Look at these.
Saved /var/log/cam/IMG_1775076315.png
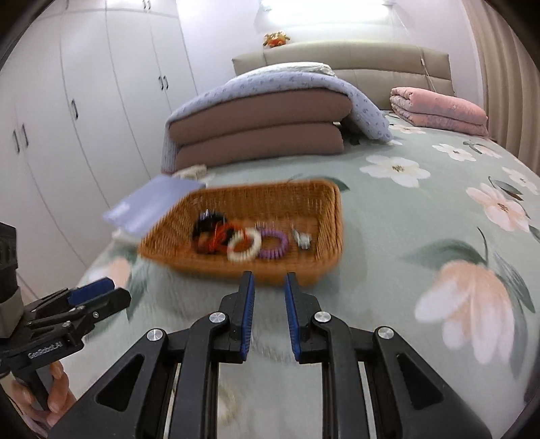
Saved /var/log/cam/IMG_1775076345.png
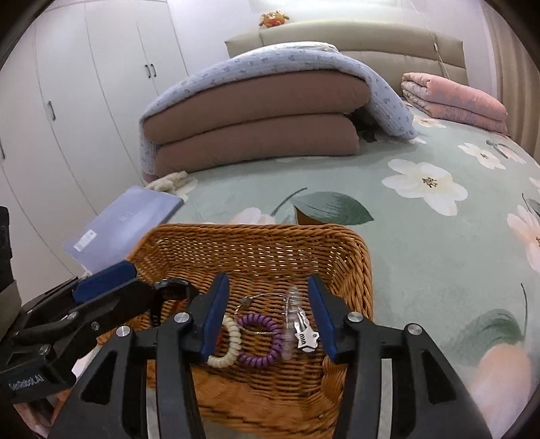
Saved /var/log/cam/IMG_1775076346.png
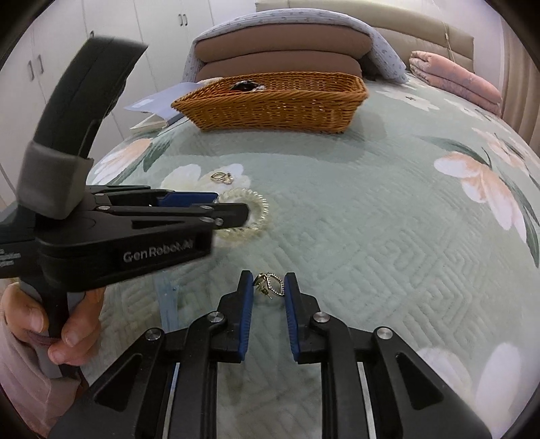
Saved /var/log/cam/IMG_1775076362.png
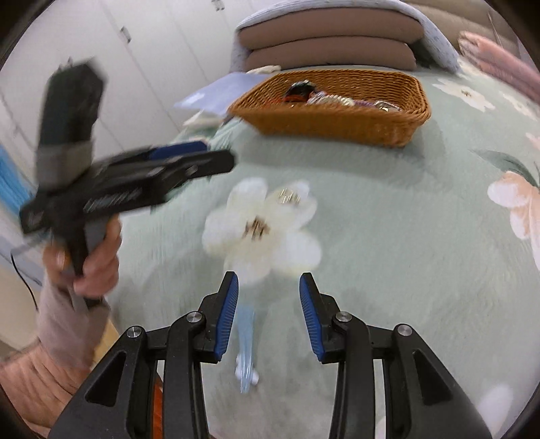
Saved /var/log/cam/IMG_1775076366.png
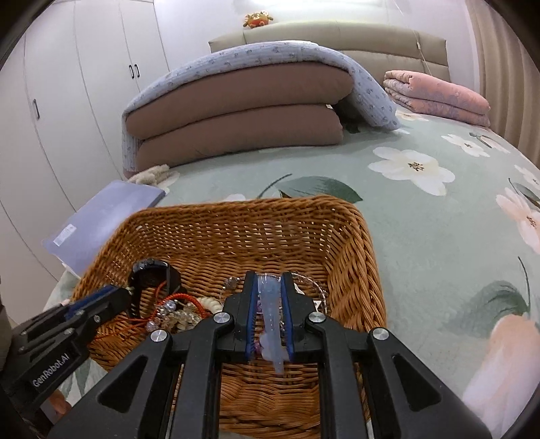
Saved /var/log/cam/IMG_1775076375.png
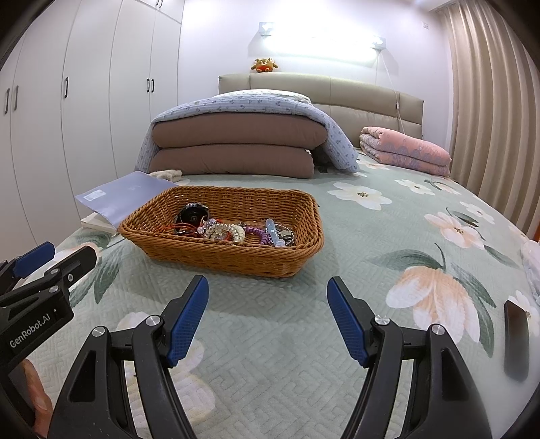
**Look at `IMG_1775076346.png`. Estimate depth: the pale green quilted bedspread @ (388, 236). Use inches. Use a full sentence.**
In camera coordinates, the pale green quilted bedspread @ (388, 236) has a depth of 5.2 inches.

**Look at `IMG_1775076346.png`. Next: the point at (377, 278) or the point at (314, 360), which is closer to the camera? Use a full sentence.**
The nearer to the camera, of the point at (377, 278) and the point at (314, 360), is the point at (314, 360).

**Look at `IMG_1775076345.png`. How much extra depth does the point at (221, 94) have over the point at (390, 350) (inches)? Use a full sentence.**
The depth offset of the point at (221, 94) relative to the point at (390, 350) is 14.1 inches.

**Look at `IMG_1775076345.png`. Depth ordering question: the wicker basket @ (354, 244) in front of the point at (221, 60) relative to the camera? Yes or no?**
yes

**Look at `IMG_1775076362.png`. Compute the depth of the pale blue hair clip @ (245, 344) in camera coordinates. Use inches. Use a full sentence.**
The depth of the pale blue hair clip @ (245, 344) is 5.7 inches.

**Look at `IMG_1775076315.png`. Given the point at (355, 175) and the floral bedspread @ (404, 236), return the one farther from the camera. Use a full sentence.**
Of the pair the point at (355, 175) and the floral bedspread @ (404, 236), the one farther out is the point at (355, 175).

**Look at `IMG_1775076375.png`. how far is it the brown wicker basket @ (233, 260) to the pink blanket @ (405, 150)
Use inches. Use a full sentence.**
The distance from the brown wicker basket @ (233, 260) to the pink blanket @ (405, 150) is 49.5 inches.

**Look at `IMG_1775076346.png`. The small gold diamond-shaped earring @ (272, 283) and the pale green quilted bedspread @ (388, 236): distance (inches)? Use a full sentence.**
Going straight from the small gold diamond-shaped earring @ (272, 283) to the pale green quilted bedspread @ (388, 236) covers 3.5 inches.

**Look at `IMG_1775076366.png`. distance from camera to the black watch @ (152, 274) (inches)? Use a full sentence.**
From the lens, the black watch @ (152, 274) is about 6.6 inches away.

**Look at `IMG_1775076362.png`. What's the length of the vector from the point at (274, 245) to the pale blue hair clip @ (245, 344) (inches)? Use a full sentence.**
The estimated distance from the pale blue hair clip @ (245, 344) to the point at (274, 245) is 3.7 inches.

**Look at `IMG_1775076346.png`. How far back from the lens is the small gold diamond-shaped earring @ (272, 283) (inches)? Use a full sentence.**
The small gold diamond-shaped earring @ (272, 283) appears at a camera distance of 4.9 inches.

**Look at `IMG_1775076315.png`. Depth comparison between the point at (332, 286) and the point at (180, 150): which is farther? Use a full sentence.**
Between the point at (332, 286) and the point at (180, 150), the more distant from the lens is the point at (180, 150).

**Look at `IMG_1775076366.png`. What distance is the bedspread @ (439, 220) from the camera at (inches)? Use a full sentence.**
The bedspread @ (439, 220) appears at a camera distance of 8.4 inches.

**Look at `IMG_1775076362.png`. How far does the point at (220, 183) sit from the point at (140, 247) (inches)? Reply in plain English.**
Straight-line distance, the point at (140, 247) to the point at (220, 183): 6.0 inches.

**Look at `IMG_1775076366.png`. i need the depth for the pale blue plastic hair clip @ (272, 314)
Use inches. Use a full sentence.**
Along the camera's viewing axis, the pale blue plastic hair clip @ (272, 314) is 4.1 inches out.

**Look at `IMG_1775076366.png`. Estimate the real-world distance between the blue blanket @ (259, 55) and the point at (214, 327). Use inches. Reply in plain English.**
Straight-line distance, the blue blanket @ (259, 55) to the point at (214, 327): 19.9 inches.

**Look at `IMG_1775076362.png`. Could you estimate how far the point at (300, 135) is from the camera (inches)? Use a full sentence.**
The z-distance from the camera to the point at (300, 135) is 11.1 inches.

